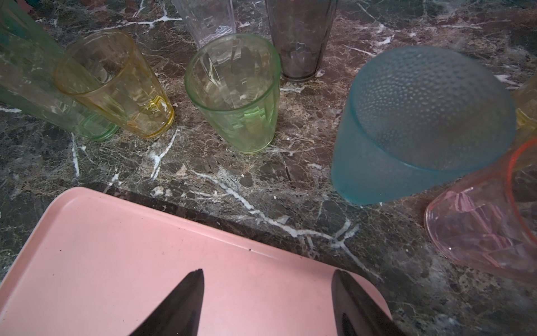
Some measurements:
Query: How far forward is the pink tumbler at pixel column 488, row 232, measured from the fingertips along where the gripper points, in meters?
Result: 0.026 m.
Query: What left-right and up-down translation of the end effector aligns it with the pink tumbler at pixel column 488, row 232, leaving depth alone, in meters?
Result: Right by 0.140 m, up by 0.004 m.
